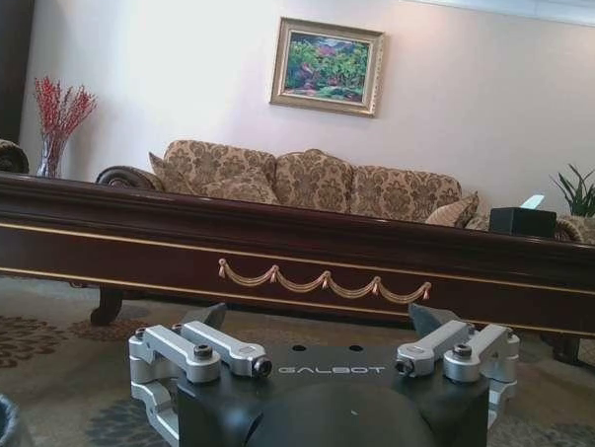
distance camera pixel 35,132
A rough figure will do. 283 centimetres
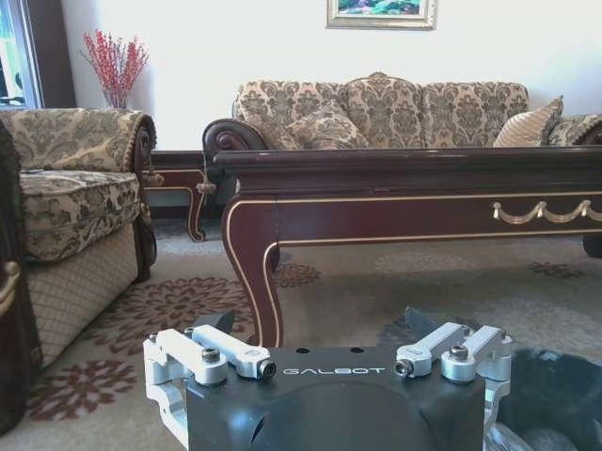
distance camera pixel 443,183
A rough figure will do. 82 centimetres
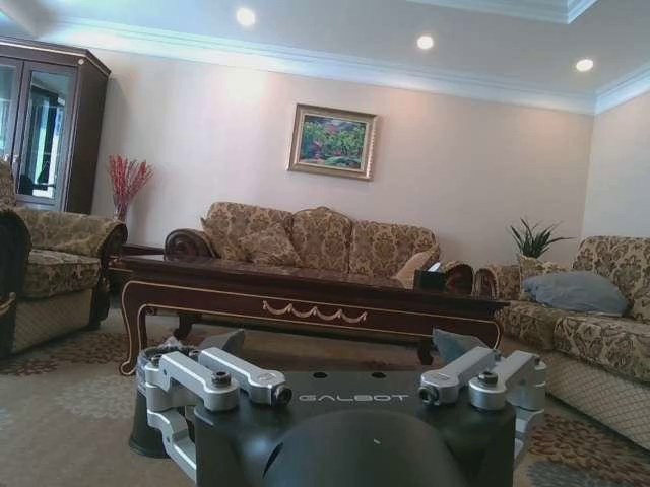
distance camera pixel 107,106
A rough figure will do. 373 centimetres
